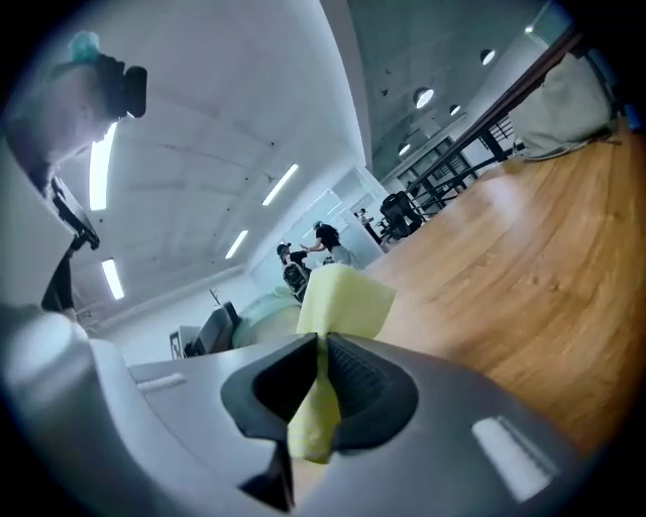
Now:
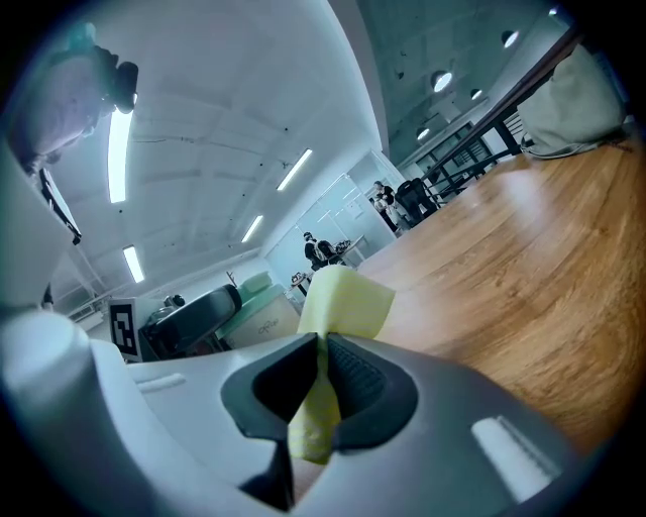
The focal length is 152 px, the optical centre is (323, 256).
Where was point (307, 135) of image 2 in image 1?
[292, 150]
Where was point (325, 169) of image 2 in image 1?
[310, 184]
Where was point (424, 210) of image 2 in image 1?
[409, 222]
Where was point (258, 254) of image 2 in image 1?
[243, 271]
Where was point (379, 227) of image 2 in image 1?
[364, 240]
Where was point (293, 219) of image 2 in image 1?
[278, 234]
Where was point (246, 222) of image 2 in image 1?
[231, 237]
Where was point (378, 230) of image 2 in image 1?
[363, 243]
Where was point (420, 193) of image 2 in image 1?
[404, 206]
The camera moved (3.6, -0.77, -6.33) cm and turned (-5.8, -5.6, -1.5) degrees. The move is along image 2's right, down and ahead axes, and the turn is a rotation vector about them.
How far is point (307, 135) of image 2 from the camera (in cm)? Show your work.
In image 1: (292, 150)
Lens distortion: too large to triangulate
Estimated depth ≈ 329.7 cm
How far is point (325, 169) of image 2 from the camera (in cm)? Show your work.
In image 1: (310, 184)
Lens distortion: too large to triangulate
Estimated depth ≈ 385.8 cm
